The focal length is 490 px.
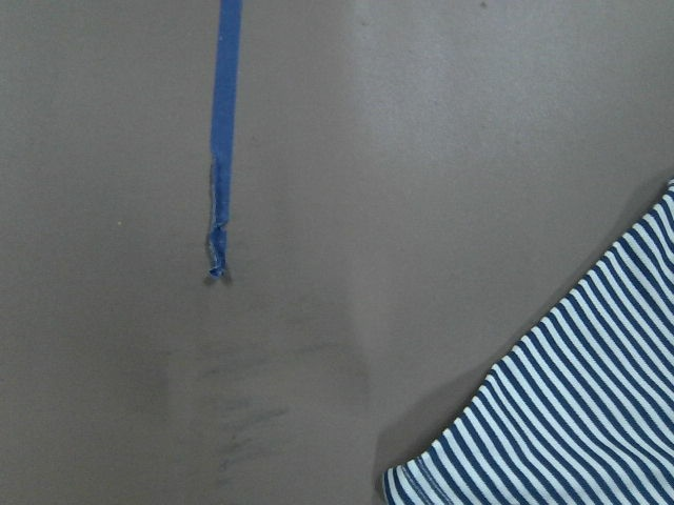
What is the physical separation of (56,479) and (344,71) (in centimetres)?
21.3

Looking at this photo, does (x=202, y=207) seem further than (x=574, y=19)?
No

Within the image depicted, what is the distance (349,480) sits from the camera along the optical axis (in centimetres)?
20.4

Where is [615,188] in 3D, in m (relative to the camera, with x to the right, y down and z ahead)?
(0.132, -0.032, 0.231)

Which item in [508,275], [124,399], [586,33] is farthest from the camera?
[586,33]

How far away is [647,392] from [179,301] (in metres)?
0.206

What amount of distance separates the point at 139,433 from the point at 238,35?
180mm

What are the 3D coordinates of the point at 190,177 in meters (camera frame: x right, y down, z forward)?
(-0.065, -0.034, 0.215)

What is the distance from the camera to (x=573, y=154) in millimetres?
232

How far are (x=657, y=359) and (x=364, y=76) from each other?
184mm

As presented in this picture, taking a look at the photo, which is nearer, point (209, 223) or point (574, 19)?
point (209, 223)

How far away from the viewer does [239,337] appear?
0.208 m

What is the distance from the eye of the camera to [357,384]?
0.210m

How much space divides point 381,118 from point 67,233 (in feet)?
0.481

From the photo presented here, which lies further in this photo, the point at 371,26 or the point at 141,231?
the point at 371,26

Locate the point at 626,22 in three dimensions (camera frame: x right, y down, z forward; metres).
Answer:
(0.145, -0.117, 0.245)

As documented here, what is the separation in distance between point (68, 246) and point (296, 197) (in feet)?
0.323

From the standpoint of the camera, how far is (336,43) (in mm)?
230

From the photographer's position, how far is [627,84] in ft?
0.789

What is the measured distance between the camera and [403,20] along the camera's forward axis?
234 mm

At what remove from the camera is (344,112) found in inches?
8.88

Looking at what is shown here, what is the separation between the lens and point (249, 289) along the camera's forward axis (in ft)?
0.692

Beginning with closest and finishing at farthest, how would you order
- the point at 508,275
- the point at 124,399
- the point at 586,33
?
the point at 124,399 → the point at 508,275 → the point at 586,33
